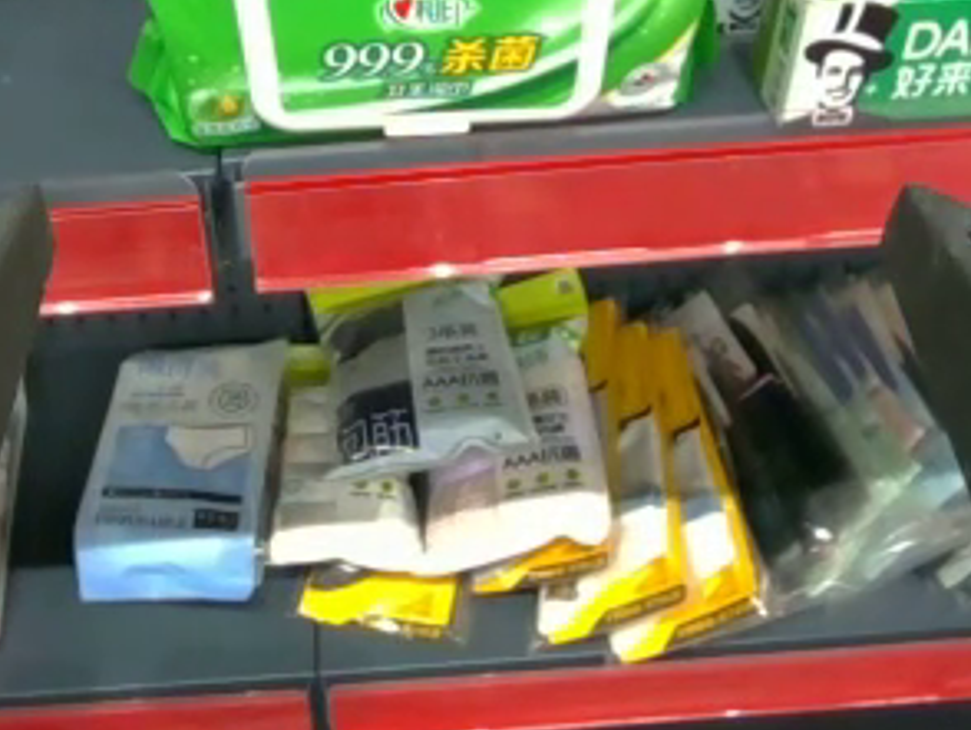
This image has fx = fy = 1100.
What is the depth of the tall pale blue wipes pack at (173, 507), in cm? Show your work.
Actual size: about 17.3 cm
Opposite edges: (163, 598), (191, 352)
Size in the image = sqrt((191 - 163)^2 + (598 - 352)^2) = 248 px
Depth = focal length * actual size / size in the image = 1100 * 17.3 / 248 = 76.7 cm
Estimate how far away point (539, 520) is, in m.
0.67
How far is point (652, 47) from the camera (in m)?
0.35
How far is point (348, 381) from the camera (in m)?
0.75
